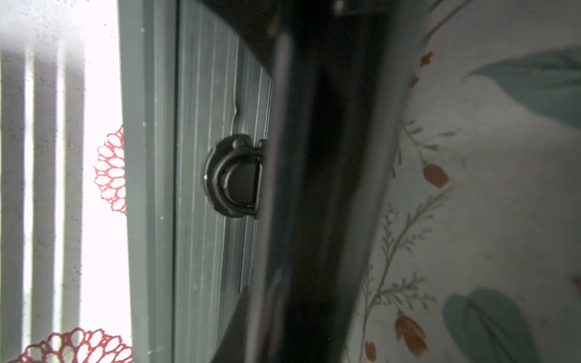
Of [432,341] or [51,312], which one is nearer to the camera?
[432,341]

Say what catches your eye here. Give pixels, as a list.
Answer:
- D-shaped ring [236,176]

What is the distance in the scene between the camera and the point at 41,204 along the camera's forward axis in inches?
12.20

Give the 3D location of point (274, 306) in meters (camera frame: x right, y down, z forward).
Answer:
(0.000, 0.031, 0.053)

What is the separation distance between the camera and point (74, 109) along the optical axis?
317 millimetres

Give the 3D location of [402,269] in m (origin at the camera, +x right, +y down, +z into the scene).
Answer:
(0.046, 0.030, 0.073)

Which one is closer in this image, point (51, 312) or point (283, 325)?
point (283, 325)

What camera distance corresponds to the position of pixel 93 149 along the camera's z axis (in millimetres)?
327

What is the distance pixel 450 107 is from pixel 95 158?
437 millimetres

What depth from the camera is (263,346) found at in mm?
53

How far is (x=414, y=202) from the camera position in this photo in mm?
71

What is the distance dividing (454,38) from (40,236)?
1.645ft

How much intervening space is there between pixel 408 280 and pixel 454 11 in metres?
0.082

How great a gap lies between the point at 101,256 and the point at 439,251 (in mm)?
451

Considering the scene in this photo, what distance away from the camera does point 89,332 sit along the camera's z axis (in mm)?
339

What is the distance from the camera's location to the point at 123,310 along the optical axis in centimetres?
35.3

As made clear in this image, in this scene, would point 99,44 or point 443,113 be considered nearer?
point 443,113

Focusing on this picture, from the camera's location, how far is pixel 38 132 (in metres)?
0.304
